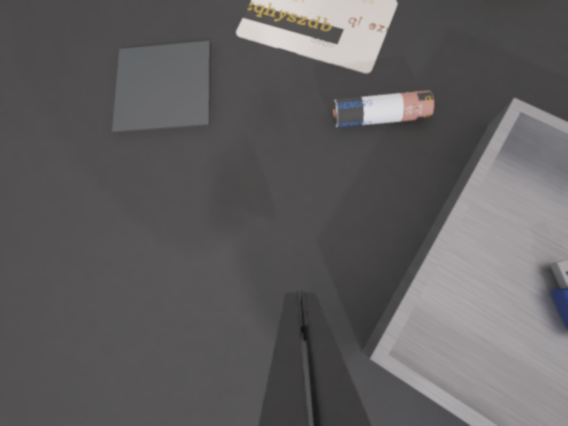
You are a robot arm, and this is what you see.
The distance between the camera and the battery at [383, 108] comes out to 0.187 m.
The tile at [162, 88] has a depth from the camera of 0.213 m.
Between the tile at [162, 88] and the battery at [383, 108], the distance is 0.127 m.
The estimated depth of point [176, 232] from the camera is 0.192 m.
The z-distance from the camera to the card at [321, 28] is 0.218 m.
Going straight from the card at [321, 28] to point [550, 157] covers 0.144 m.
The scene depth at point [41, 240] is 0.197 m.
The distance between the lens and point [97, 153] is 0.208 m.
